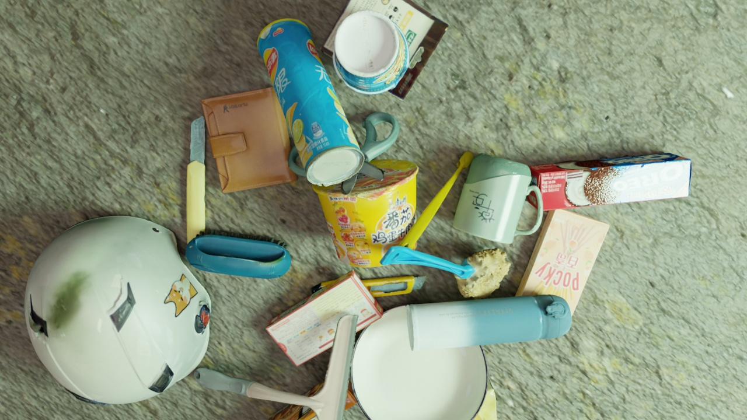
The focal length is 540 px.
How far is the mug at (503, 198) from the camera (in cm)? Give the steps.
Edge pixels: (461, 192), (542, 215)
Physical span across the line of sight ~ 11.4 cm
Span in the image = sqrt((542 - 461)**2 + (215 - 192)**2) = 84 px
Depth = focal length * physical span / span in the image = 540 * 11.4 / 84 = 73.3 cm
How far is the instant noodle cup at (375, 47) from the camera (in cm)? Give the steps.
Edge pixels: (371, 10), (371, 94)
Physical span across the line of sight ~ 9.8 cm
Span in the image = 94 - 10 = 84 px
Depth = focal length * physical span / span in the image = 540 * 9.8 / 84 = 63.0 cm
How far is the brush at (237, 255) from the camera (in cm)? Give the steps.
Edge pixels: (185, 249), (291, 263)
Physical span across the line of sight ~ 14.7 cm
Span in the image = sqrt((291 - 185)**2 + (263 - 249)**2) = 107 px
Depth = focal length * physical span / span in the image = 540 * 14.7 / 107 = 74.2 cm
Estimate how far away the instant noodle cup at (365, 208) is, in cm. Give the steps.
Edge pixels: (373, 160), (373, 267)
Physical span across the line of sight ~ 14.1 cm
Span in the image = 267 - 160 = 107 px
Depth = focal length * physical span / span in the image = 540 * 14.1 / 107 = 71.2 cm
